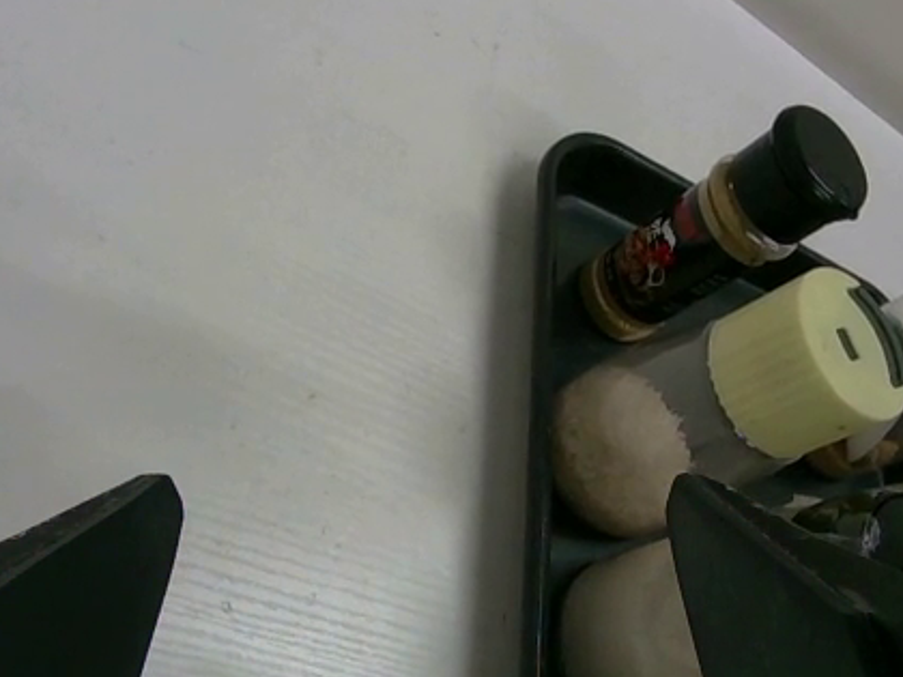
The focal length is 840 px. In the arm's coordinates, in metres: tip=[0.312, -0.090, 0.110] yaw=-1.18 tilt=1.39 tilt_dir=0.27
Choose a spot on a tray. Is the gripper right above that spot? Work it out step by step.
Tray: at (598, 190)
Spot straight below the gripper: (232, 605)
Gap right in the picture ≈ 0.131 m
Gap up in the picture ≈ 0.189 m
Picture right, in the arm's axes = (cos(yaw), sin(yaw)) = (cos(-1.18), sin(-1.18)) = (0.381, -0.925)
Picture up, in the arm's axes = (-sin(yaw), cos(yaw)) = (0.925, 0.381)
Move = gap right × picture right + gap up × picture up = 0.131 × (0.381, -0.925) + 0.189 × (0.925, 0.381) = (0.225, -0.049) m
Target = tip + move = (0.312, -0.090) + (0.225, -0.049) = (0.537, -0.139) m
Length of the move = √(0.225² + (-0.049)²) = 0.230 m
Lined up (within 0.02 m)? 0.230 ≥ 0.02, so no
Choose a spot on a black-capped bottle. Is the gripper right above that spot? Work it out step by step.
Black-capped bottle: at (798, 179)
Spot straight below the gripper: (232, 605)
Gap right in the picture ≈ 0.127 m
Gap up in the picture ≈ 0.125 m
Picture right, in the arm's axes = (cos(yaw), sin(yaw)) = (cos(-1.18), sin(-1.18)) = (0.381, -0.925)
Picture up, in the arm's axes = (-sin(yaw), cos(yaw)) = (0.925, 0.381)
Move = gap right × picture right + gap up × picture up = 0.127 × (0.381, -0.925) + 0.125 × (0.925, 0.381) = (0.164, -0.070) m
Target = tip + move = (0.312, -0.090) + (0.164, -0.070) = (0.476, -0.160) m
Length of the move = √(0.164² + (-0.070)²) = 0.178 m
Lined up (within 0.02 m)? 0.178 ≥ 0.02, so no
